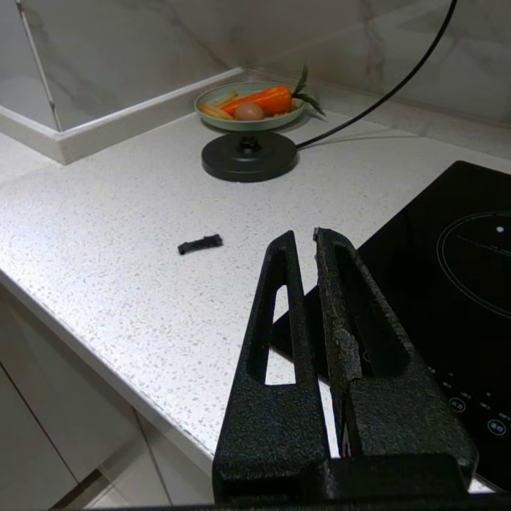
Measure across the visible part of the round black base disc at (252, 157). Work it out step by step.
Physical size ~ 13.7 cm
Endpoints: (201, 157), (296, 157)
Apparent size = 296 - 201 = 95 px
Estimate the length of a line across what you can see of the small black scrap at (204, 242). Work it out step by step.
Physical size ~ 4.9 cm
Endpoints: (178, 249), (221, 239)
Apparent size = sqrt((221 - 178)**2 + (249 - 239)**2) = 44 px
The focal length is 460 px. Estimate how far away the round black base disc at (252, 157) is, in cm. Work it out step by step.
Depth = focal length * physical size / apparent size = 460 * 13.7 / 95 = 66.3 cm
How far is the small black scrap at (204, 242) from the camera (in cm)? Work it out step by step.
Depth = focal length * physical size / apparent size = 460 * 4.9 / 44 = 51.2 cm
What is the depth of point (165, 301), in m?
0.452
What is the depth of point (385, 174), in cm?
63.4
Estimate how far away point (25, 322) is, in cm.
68.4
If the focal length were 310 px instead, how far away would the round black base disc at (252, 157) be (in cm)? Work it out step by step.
Depth = focal length * physical size / apparent size = 310 * 13.7 / 95 = 44.7 cm
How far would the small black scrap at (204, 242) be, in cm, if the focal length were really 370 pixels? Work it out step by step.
Depth = focal length * physical size / apparent size = 370 * 4.9 / 44 = 41.2 cm
